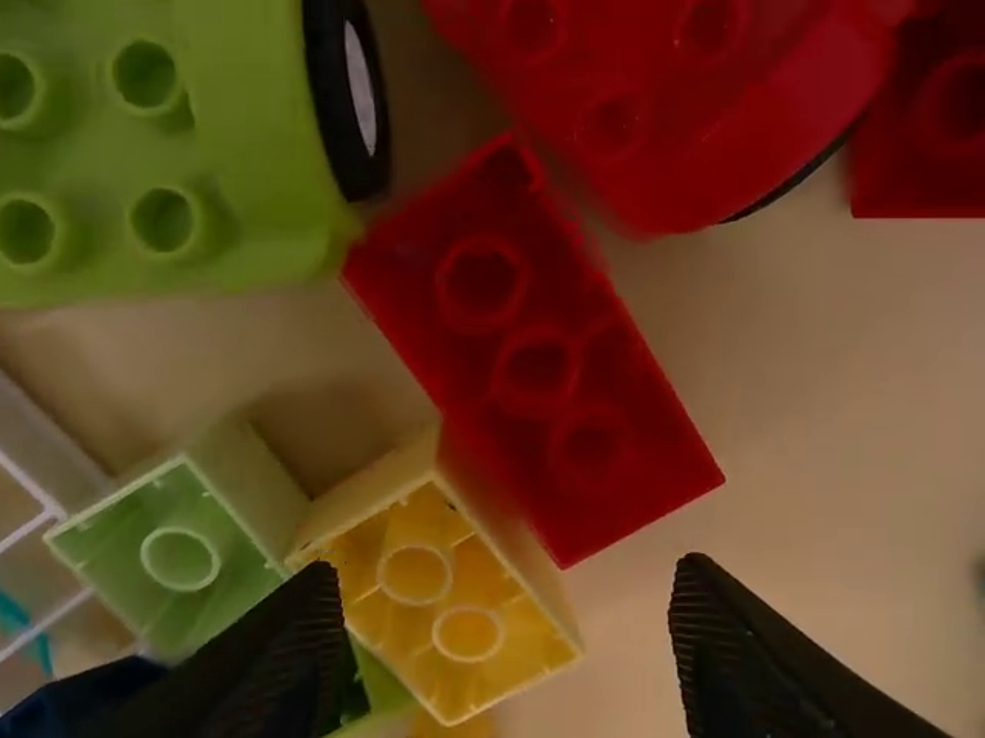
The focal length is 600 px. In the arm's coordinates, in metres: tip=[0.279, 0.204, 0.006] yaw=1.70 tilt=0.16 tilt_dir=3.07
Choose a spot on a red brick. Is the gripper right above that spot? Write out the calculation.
Red brick: at (531, 362)
Spot straight below the gripper: (506, 552)
Offset right in the image ≈ 0.004 m
Offset up in the image ≈ 0.035 m
Image right, in the arm's axes = (cos(yaw), sin(yaw)) = (cos(1.70), sin(1.70)) = (-0.129, 0.992)
Image up, in the arm's axes = (-sin(yaw), cos(yaw)) = (-0.992, -0.129)
Move = offset right * image right + offset up * image up = 0.004 * (-0.129, 0.992) + 0.035 * (-0.992, -0.129) = (-0.035, -0.001) m
Goal = tip + move = (0.279, 0.204) + (-0.035, -0.001) = (0.244, 0.203) m
Distance to move = sqrt((-0.035)^2 + (-0.001)^2) = 0.035 m
Lined up (within 0.02 m)? 0.035 >= 0.02, so no
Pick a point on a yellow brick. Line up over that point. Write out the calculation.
Yellow brick: at (444, 591)
Spot straight below the gripper: (506, 552)
Offset right in the image ≈ -0.012 m
Offset up in the image ≈ -0.008 m
Image right, in the arm's axes = (cos(yaw), sin(yaw)) = (cos(1.70), sin(1.70)) = (-0.129, 0.992)
Image up, in the arm's axes = (-sin(yaw), cos(yaw)) = (-0.992, -0.129)
Move = offset right * image right + offset up * image up = -0.012 * (-0.129, 0.992) + (-0.008) * (-0.992, -0.129) = (0.009, -0.011) m
Goal = tip + move = (0.279, 0.204) + (0.009, -0.011) = (0.288, 0.193) m
Distance to move = sqrt(0.009^2 + (-0.011)^2) = 0.014 m
Already lined up (within 0.02 m)? 0.014 < 0.02, so yes
